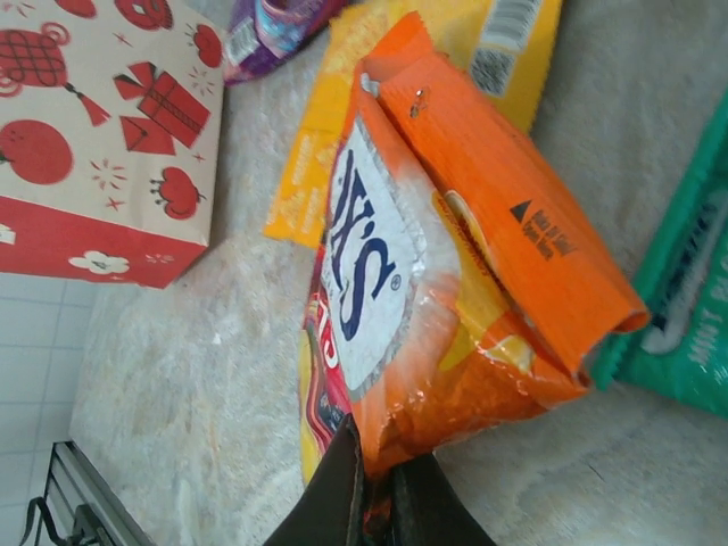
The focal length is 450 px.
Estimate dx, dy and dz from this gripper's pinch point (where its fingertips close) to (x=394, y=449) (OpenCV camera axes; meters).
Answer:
(0.002, -0.006, -0.021)

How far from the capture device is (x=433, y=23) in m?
0.18

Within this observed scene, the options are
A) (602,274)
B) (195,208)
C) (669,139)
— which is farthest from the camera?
(195,208)

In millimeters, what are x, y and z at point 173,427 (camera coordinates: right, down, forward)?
(-154, 121, 349)

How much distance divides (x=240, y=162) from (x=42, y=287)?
49.8 cm

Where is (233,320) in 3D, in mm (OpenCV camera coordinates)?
(-92, 32, 303)

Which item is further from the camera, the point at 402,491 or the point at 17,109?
the point at 17,109

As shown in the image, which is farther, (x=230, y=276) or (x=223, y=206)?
(x=223, y=206)

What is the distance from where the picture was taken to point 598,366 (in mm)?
109

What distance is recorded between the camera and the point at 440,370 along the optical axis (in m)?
0.07

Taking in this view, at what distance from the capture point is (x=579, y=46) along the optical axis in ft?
0.50

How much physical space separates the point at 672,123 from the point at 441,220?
93 millimetres

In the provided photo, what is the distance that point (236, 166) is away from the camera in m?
0.34

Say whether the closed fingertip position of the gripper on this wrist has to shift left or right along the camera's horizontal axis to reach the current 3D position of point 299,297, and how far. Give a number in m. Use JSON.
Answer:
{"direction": "left", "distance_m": 0.040}

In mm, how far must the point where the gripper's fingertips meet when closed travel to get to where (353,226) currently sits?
47

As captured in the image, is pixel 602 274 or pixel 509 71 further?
pixel 509 71

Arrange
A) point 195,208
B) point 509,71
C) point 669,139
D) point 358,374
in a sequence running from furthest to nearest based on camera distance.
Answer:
point 195,208 > point 509,71 > point 669,139 > point 358,374

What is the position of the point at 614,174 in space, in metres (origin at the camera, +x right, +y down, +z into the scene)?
(0.076, -0.031, 0.136)

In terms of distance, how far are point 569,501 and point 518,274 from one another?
0.10 meters

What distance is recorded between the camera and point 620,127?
0.449 ft

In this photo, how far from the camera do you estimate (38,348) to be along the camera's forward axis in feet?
2.09

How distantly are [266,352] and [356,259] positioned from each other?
0.18 meters

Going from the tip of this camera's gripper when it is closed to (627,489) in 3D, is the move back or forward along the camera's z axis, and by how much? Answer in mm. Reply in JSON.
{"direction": "forward", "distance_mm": 25}

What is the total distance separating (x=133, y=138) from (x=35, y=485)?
600 millimetres

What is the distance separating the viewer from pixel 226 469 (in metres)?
0.28

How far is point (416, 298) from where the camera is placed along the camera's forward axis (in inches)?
3.03

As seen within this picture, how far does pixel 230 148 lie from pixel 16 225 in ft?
0.50
